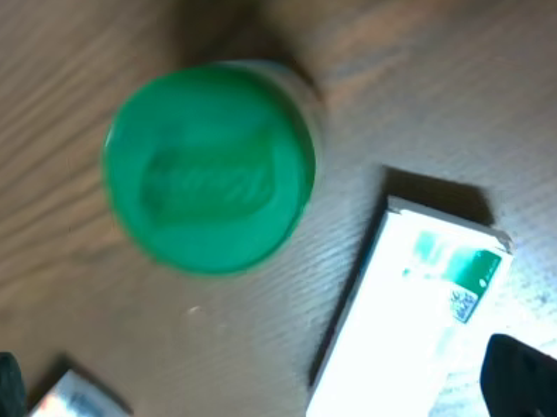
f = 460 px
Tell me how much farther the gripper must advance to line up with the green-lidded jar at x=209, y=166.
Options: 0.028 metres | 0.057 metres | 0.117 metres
0.057 metres
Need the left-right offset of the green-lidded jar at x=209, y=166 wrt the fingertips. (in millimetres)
10 millimetres to the left
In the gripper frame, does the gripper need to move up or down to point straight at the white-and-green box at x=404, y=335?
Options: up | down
down
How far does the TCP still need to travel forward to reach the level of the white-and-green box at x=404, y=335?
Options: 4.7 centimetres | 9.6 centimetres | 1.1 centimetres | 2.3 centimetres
9.6 centimetres
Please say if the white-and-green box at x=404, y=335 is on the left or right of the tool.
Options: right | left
right
